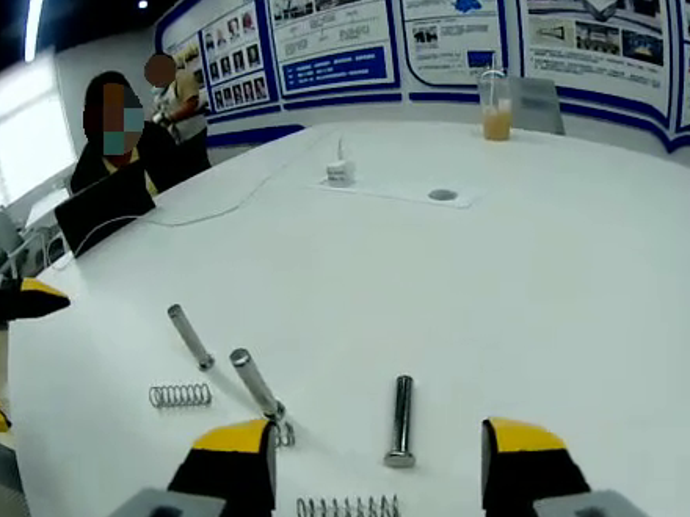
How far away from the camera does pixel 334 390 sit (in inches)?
8.04

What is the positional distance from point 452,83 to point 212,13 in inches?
106.85

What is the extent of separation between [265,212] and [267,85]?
283.5 cm

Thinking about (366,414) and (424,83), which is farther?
(424,83)

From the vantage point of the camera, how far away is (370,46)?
2020 mm

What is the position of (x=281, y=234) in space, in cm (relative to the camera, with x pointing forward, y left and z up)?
(41.7, 8.2, 3.1)

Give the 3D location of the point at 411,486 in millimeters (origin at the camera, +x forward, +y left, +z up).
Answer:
(140, -32, -119)

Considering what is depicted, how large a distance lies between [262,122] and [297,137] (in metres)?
2.39

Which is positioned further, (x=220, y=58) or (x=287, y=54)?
(x=220, y=58)

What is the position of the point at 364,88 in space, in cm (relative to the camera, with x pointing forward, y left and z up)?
(226.0, -12.1, 128.8)

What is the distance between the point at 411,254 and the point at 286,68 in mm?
2834

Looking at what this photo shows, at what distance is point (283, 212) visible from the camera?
479mm

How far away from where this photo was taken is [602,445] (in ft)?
0.40

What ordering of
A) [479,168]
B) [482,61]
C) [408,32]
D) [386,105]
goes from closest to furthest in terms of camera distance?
[479,168]
[482,61]
[408,32]
[386,105]

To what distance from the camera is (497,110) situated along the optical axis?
2.145ft

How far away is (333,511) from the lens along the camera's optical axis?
133mm

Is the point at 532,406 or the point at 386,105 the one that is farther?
the point at 386,105

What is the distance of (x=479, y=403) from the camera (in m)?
0.17

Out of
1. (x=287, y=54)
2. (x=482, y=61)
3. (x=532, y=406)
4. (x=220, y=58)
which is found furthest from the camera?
(x=220, y=58)

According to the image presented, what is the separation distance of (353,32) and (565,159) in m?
2.11

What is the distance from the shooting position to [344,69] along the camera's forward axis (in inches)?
88.73

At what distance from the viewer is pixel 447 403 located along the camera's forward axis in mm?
181

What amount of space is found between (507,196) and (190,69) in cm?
421.6
